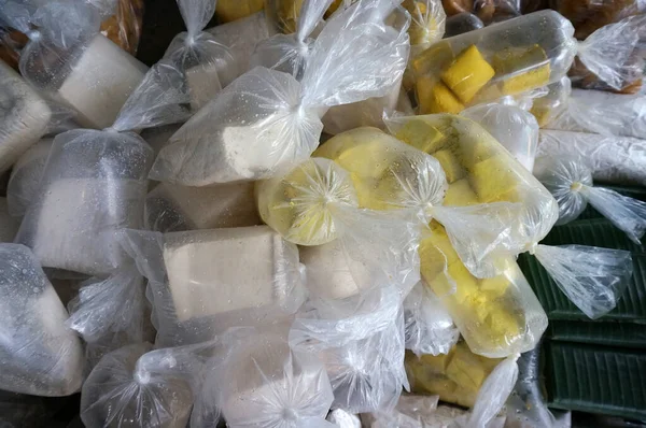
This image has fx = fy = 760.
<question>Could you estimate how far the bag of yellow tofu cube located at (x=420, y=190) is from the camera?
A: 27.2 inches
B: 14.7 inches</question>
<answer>A</answer>
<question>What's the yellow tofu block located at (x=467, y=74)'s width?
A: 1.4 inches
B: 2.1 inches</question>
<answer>B</answer>
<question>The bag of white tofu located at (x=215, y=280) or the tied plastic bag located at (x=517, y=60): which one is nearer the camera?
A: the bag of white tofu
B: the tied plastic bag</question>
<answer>A</answer>
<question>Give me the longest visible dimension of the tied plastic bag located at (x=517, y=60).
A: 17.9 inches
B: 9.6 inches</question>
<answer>B</answer>
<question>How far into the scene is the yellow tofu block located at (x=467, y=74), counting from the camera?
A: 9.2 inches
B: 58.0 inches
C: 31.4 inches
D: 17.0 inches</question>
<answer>C</answer>
